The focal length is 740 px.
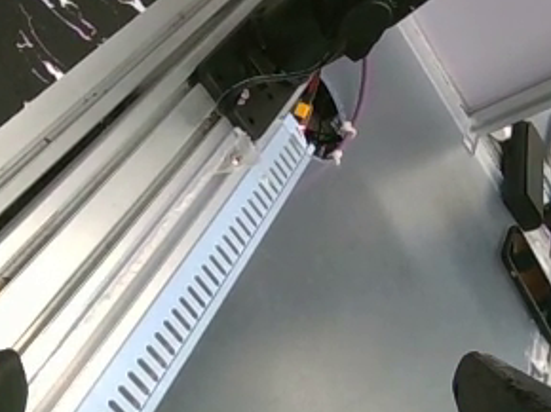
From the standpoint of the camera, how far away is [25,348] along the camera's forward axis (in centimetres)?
36.9

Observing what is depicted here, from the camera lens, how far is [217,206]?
516mm

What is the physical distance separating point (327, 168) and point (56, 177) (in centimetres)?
27.6

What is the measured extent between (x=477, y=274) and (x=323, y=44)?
345 mm

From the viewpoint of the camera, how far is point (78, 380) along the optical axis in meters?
0.384

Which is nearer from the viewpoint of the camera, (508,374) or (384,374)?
(508,374)

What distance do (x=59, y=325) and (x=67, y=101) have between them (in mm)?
141

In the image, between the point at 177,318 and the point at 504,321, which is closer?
the point at 177,318

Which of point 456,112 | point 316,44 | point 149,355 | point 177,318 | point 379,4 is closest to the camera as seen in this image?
point 149,355

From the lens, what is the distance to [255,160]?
0.566 meters

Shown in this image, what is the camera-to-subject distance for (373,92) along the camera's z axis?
0.753 m

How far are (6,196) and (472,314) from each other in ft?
1.692

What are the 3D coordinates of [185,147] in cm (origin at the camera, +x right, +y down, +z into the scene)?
(-6.2, -4.0, 51.5)

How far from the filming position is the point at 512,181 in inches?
36.68

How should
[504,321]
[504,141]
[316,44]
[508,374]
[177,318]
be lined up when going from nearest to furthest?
[508,374] → [177,318] → [316,44] → [504,321] → [504,141]

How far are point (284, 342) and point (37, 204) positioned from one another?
0.667 ft

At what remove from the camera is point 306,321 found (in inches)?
21.59

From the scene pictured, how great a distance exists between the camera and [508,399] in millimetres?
123

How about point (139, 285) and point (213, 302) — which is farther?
point (213, 302)

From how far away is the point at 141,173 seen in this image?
1.554 feet

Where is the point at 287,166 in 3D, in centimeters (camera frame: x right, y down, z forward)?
(0.9, -3.1, 59.7)

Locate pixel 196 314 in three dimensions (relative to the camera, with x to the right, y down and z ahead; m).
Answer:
(-0.050, 0.069, 0.466)

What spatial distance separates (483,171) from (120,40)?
53.9cm
